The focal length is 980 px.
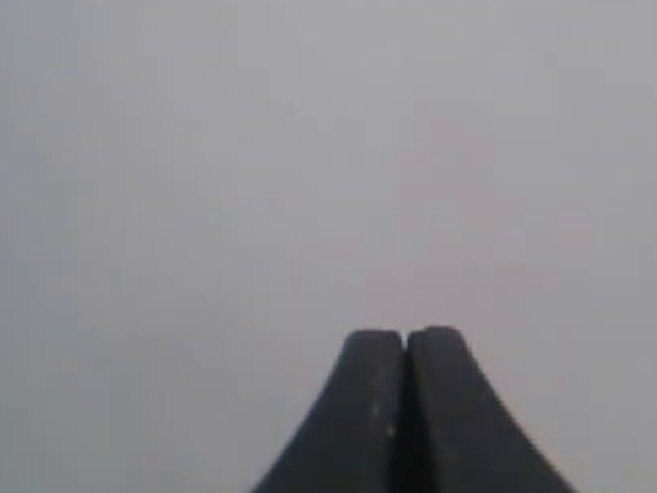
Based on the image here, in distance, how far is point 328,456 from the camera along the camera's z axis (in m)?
0.089

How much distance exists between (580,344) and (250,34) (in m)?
0.284

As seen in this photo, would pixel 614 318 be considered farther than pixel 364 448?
Yes

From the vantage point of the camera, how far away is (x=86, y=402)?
2.096ft

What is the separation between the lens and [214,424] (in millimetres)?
638

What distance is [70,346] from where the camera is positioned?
62.7cm

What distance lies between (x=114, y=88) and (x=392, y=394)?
50.4 centimetres

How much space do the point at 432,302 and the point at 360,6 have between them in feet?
0.614

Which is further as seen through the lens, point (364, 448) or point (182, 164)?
point (182, 164)

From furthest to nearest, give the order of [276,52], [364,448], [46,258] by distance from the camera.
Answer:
[46,258] → [276,52] → [364,448]

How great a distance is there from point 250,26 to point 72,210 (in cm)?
15.3

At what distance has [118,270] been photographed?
609mm

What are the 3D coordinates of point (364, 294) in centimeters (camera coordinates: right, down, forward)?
(2.2, 2.9, 60.5)

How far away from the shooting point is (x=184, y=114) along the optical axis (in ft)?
1.897

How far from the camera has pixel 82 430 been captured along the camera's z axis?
64.4cm

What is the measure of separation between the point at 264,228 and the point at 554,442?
0.235 metres

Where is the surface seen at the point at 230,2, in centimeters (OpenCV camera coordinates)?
(-5.7, -14.0, 56.1)

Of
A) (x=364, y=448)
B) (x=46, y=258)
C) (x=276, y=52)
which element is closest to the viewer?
(x=364, y=448)

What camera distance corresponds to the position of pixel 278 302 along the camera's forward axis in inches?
23.96

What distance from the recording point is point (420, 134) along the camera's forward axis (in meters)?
0.579

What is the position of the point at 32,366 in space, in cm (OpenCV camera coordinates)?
(-18.0, 7.1, 63.3)

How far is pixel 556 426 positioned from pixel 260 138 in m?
0.267
